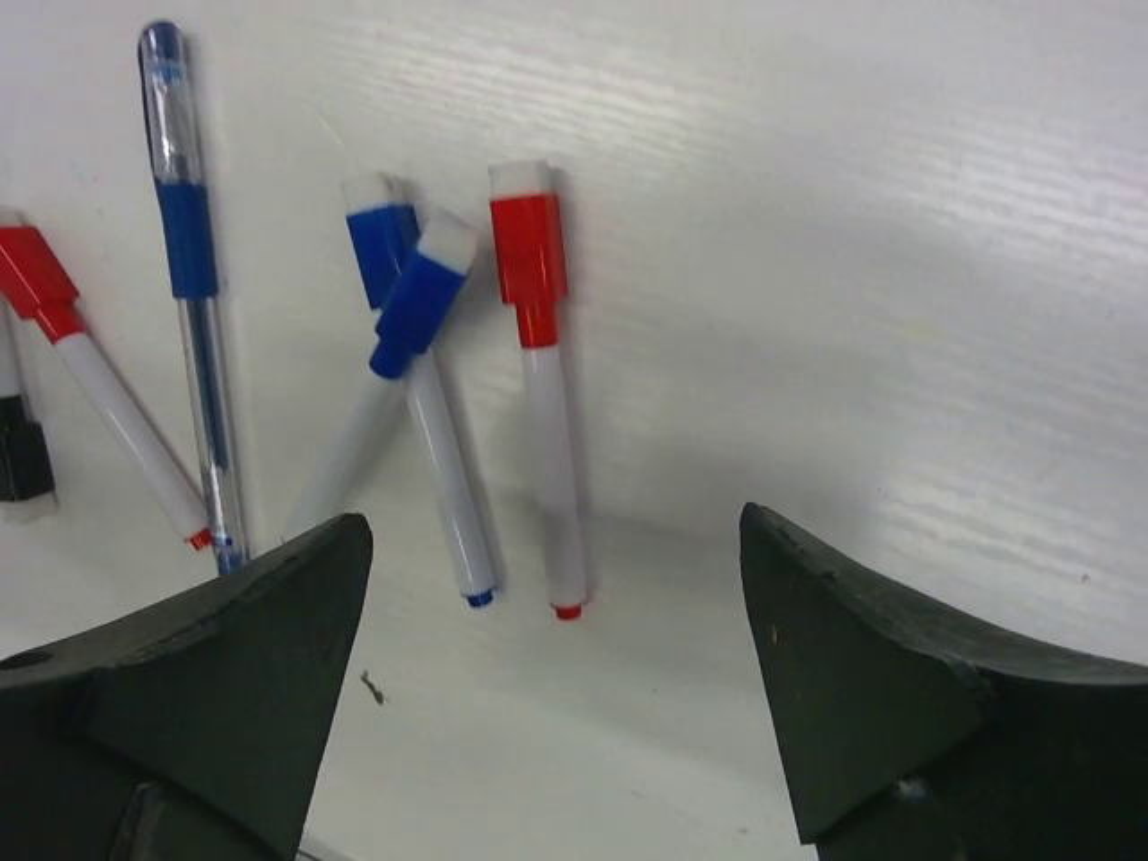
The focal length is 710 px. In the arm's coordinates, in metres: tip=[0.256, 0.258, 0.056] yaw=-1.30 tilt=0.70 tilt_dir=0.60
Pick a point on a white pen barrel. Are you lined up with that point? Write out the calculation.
White pen barrel: at (81, 357)
Going straight down, the gripper lands at: (590, 484)
Offset right in the image: about -0.148 m
Offset up in the image: about 0.031 m
Image right, in the arm's axes = (cos(yaw), sin(yaw)) = (cos(-1.30), sin(-1.30)) = (0.267, -0.964)
Image up, in the arm's axes = (-sin(yaw), cos(yaw)) = (0.964, 0.267)
Move = offset right * image right + offset up * image up = -0.148 * (0.267, -0.964) + 0.031 * (0.964, 0.267) = (-0.010, 0.151) m
New position = tip + move = (0.256, 0.258) + (-0.010, 0.151) = (0.246, 0.409) m
Length of the move = sqrt((-0.010)^2 + 0.151^2) = 0.151 m
Lined up (within 0.02 m)? 0.151 >= 0.02, so no
